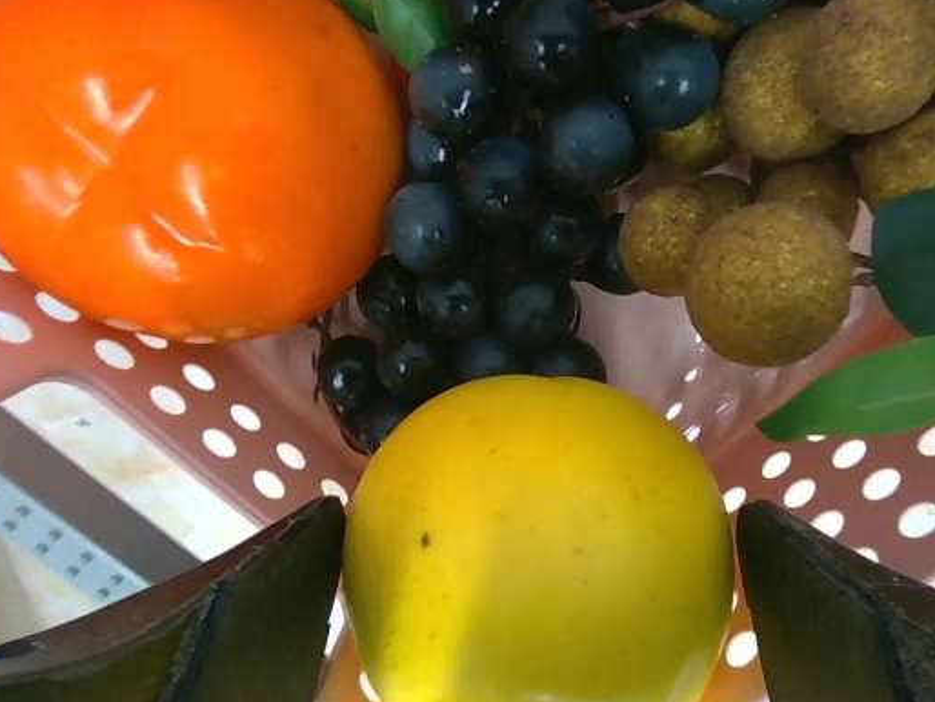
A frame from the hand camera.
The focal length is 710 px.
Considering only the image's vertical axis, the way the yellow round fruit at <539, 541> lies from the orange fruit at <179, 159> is down.
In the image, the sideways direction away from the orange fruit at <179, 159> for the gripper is right.
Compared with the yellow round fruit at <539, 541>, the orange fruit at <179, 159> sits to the left in the photo.
